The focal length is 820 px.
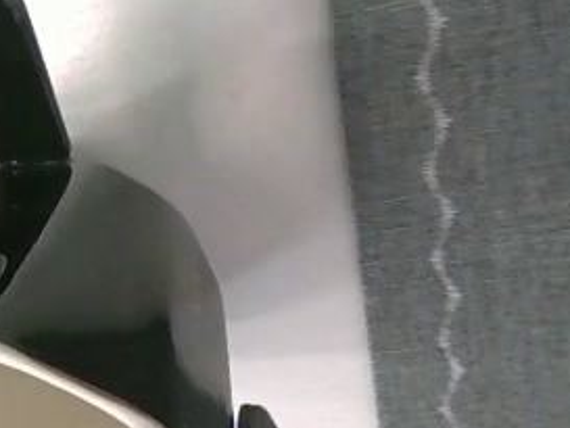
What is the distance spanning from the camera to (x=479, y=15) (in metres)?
0.186

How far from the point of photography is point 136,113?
196 mm

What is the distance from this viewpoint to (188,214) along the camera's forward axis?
0.206m

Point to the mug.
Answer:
(113, 287)

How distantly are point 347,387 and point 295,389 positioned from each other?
0.57 inches

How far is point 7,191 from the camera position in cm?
13.6

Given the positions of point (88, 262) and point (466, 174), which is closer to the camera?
point (88, 262)

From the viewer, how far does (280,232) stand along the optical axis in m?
0.207

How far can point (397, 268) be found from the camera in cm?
20.9

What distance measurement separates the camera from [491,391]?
0.223m

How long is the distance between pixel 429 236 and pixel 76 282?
110 millimetres

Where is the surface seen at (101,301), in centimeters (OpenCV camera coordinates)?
(-2.7, 1.3, 11.7)

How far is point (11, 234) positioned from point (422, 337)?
0.128m

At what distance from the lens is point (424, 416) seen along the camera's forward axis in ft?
0.745

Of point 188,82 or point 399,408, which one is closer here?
point 188,82

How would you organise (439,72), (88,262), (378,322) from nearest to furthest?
(88,262) < (439,72) < (378,322)

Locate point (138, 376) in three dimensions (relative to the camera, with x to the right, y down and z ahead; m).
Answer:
(-0.020, 0.022, 0.110)

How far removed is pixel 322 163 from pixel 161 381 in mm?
97
